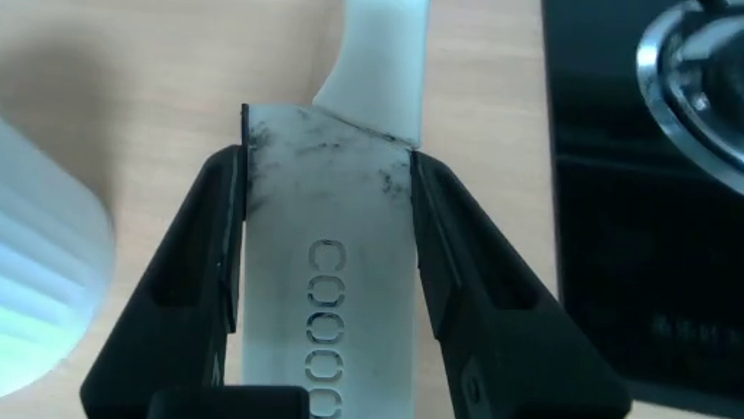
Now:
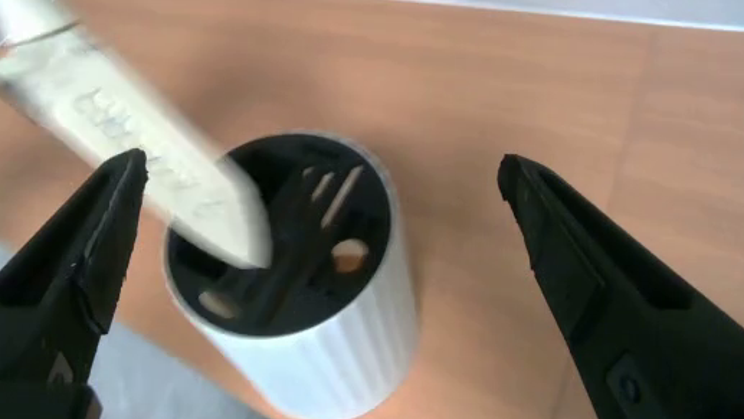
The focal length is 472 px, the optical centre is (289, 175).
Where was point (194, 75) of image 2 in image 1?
out of view
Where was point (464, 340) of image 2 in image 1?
hidden
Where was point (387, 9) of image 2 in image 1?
out of view
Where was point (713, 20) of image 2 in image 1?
out of view
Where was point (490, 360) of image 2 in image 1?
hidden
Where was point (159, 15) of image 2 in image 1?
out of view
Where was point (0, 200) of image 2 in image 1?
out of view
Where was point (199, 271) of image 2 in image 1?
out of view
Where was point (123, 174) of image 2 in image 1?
on the gripper
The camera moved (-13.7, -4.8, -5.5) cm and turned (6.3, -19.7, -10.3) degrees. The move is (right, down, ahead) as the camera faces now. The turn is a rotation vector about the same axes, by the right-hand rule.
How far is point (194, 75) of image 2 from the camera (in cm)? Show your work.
Same point in image 1: out of view, so can't triangulate
Depth ≈ 75.6 cm
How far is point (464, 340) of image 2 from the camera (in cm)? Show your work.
Same point in image 1: hidden, so can't triangulate
Depth ≈ 40.2 cm
